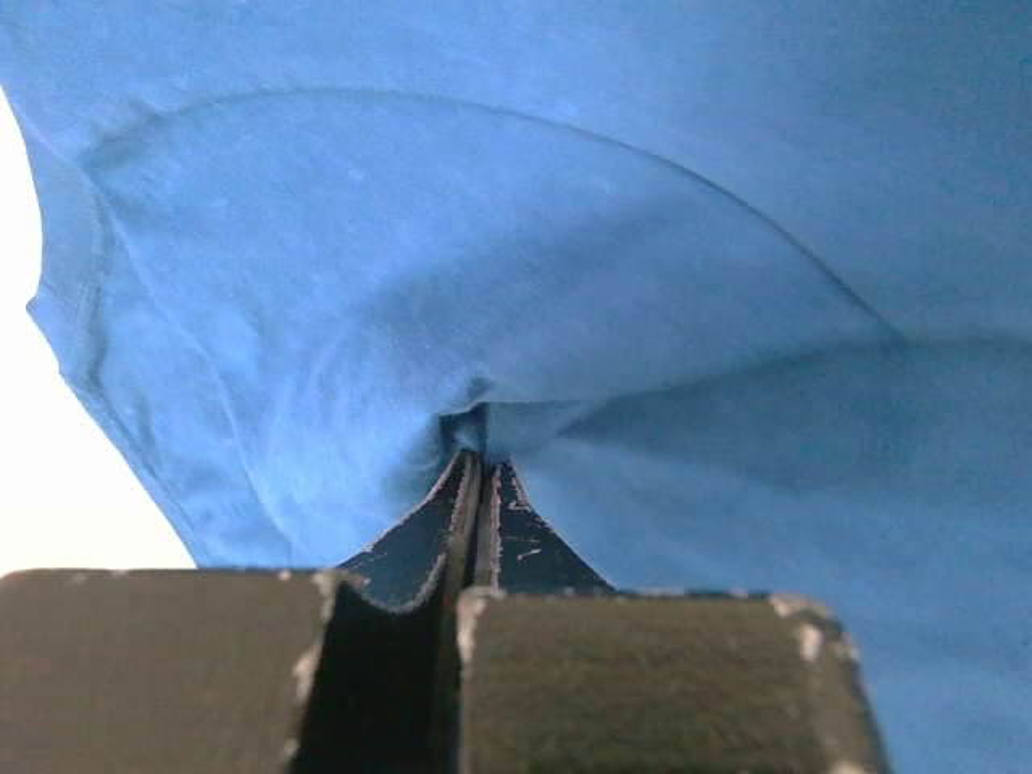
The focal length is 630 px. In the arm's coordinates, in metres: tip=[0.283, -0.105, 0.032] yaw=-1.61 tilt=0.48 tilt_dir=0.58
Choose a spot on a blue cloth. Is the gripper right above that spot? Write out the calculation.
Blue cloth: pixel (689, 258)
Going straight down, the gripper lands at: (505, 437)
Offset right in the picture ~ 0.038 m
Offset up in the picture ~ 0.049 m
Picture right, in the arm's axes = (cos(yaw), sin(yaw)) = (cos(-1.61), sin(-1.61)) = (-0.039, -0.999)
Picture up, in the arm's axes = (-sin(yaw), cos(yaw)) = (0.999, -0.039)
Move = offset right * picture right + offset up * picture up = 0.038 * (-0.039, -0.999) + 0.049 * (0.999, -0.039) = (0.047, -0.040) m
Target = tip + move = (0.283, -0.105) + (0.047, -0.040) = (0.330, -0.145) m
Length of the move = sqrt(0.047**2 + (-0.040)**2) = 0.062 m
Lined up (within 0.02 m)? 0.062 >= 0.02, so no
